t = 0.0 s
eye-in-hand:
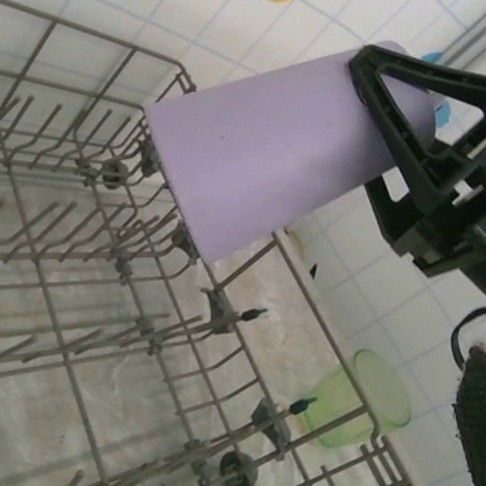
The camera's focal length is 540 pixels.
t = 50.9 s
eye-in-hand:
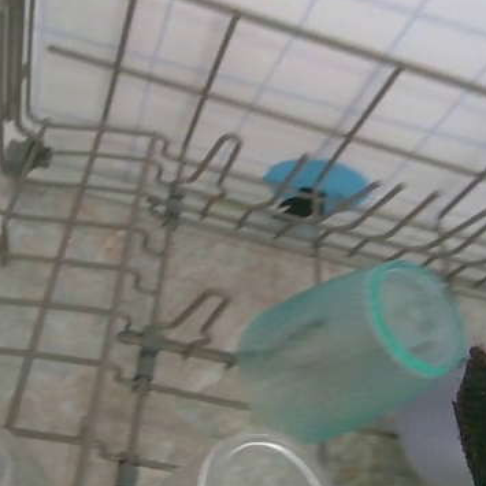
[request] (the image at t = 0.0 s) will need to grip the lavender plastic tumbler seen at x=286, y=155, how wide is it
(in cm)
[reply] 9.5 centimetres.
